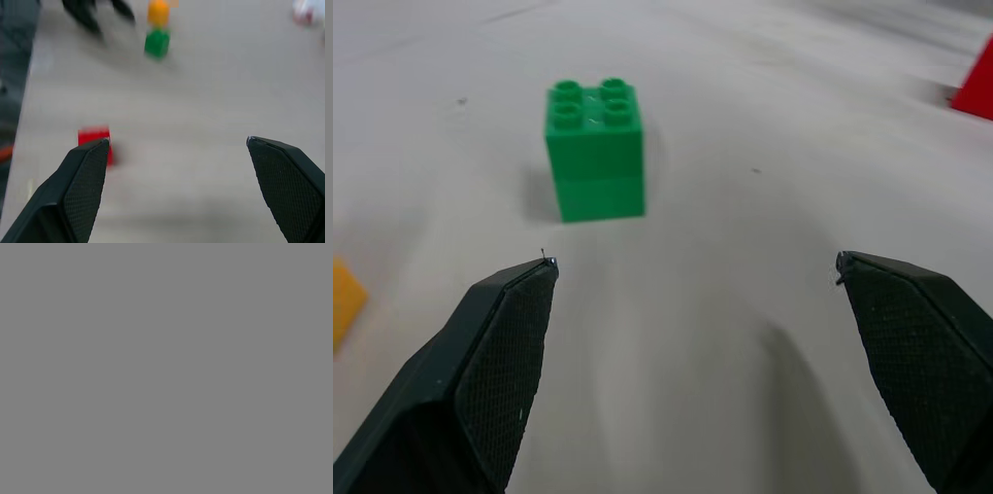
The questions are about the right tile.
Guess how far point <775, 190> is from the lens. 6 inches
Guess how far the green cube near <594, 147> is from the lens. 5 inches
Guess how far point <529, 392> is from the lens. 3 inches
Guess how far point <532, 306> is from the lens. 3 inches
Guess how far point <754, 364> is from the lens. 4 inches
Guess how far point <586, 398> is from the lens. 4 inches
